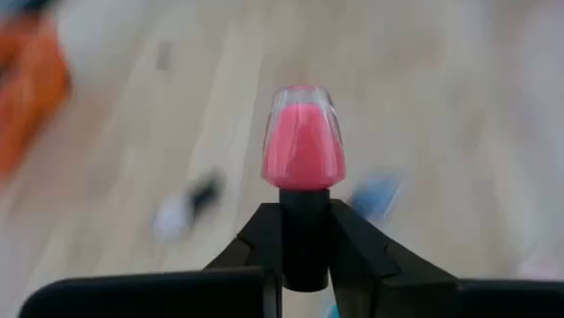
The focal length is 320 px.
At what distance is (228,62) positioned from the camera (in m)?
0.338

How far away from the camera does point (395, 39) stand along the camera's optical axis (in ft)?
1.132

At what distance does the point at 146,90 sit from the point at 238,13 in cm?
15.2

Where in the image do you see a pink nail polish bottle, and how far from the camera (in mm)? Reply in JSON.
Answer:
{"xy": [302, 143], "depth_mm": 85}

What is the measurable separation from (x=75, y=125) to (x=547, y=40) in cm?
48.9

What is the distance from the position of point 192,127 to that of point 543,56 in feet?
1.174

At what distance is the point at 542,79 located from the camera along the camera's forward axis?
1.005ft

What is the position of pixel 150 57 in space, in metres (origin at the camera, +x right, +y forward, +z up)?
(-0.146, 0.347, 0.113)

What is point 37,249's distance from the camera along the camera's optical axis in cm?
23.6

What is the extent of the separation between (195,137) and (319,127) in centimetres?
21.9

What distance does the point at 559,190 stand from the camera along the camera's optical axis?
0.808 ft

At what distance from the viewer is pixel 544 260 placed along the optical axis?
0.220m

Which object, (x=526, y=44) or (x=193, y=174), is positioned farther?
(x=526, y=44)

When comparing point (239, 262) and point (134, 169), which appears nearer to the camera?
point (239, 262)

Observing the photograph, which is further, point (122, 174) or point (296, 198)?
point (122, 174)

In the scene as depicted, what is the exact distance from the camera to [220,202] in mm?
252

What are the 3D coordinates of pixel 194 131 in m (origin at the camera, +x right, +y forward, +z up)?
(-0.080, 0.291, 0.026)

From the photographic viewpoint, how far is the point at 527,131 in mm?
275
